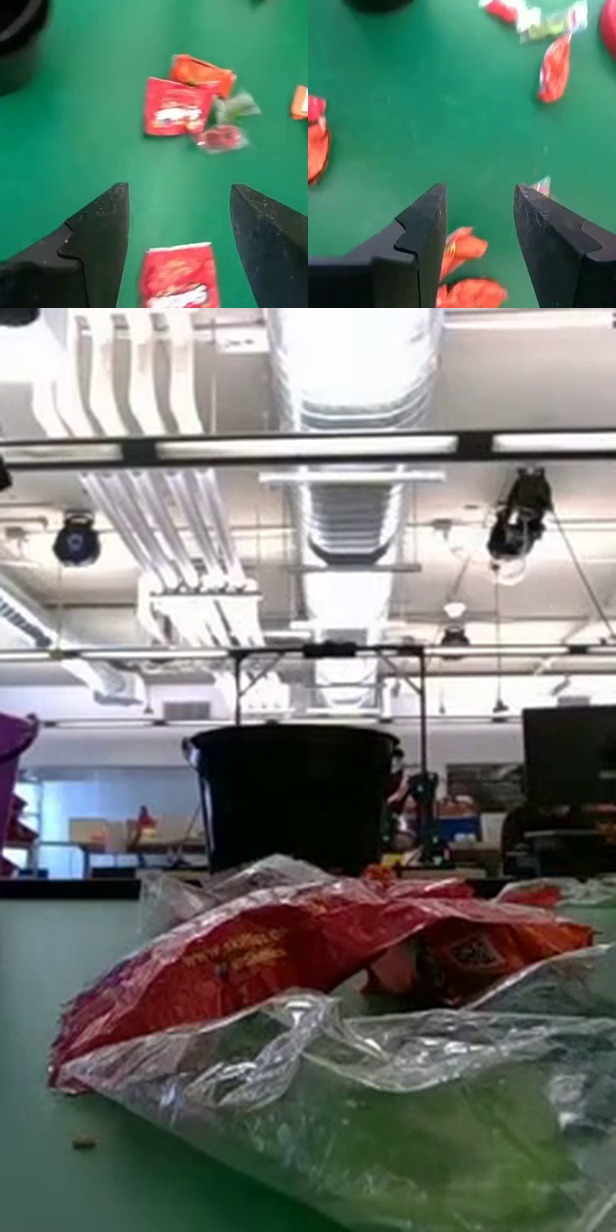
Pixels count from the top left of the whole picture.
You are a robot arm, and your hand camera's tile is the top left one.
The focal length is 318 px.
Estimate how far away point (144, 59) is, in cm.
37.9
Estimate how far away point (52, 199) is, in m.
0.32
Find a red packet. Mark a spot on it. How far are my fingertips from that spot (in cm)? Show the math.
Where the fingertips would meet: pixel (181, 197), depth ≈ 11.0 cm
Red packet: pixel (178, 277), depth ≈ 31.4 cm
Forward = object depth - fingertip depth = 31.4 - 11.0 = 20.4 cm
Right of the fingertips ≈ 1.6 cm
Down from the fingertips ≈ 11.7 cm
Total distance = √(forward² + right² + down²) = √(20.4² + 1.6² + 11.7²) = 23.6 cm
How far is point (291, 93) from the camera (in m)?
0.40
